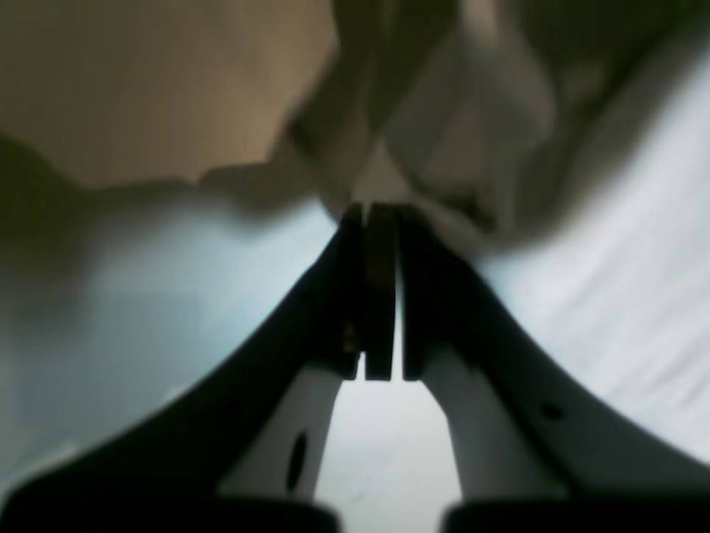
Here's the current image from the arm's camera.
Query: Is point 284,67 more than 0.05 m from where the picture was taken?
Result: Yes.
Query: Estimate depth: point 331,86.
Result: 0.120 m.
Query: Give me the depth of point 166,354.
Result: 0.130 m.
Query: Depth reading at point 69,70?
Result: 0.096 m.
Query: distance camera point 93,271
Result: 0.113 m.
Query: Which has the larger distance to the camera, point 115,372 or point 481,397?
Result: Point 115,372.
